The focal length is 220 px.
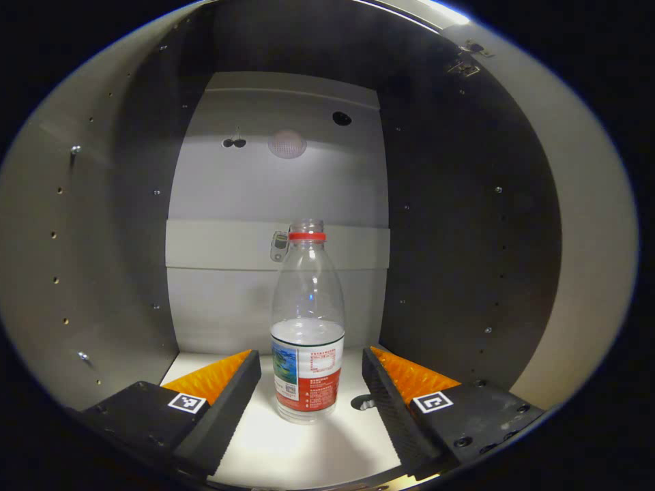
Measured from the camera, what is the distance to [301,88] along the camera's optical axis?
12.49 inches

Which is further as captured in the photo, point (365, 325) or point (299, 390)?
point (365, 325)

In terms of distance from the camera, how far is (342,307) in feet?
0.568

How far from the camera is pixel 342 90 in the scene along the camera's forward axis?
0.342m

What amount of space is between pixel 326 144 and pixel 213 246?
25.7cm

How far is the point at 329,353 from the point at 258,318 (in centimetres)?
18.1

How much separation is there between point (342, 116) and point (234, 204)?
0.271m

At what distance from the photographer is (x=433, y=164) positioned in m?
0.252

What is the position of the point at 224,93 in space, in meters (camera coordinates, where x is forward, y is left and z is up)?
(0.274, 0.181, 0.321)

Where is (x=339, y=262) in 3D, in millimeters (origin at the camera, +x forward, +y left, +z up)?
(327, -18, -29)

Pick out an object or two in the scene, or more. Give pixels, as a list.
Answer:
- white shelf [298, 453]
- cabinet [100, 225]

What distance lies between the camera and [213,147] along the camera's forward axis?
0.903 ft

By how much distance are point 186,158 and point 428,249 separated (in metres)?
0.386

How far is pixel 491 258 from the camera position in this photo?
0.172 metres

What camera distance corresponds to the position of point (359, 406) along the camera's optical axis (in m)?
0.191

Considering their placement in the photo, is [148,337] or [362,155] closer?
[148,337]

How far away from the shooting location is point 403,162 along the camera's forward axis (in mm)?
315

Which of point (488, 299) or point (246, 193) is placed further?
point (246, 193)
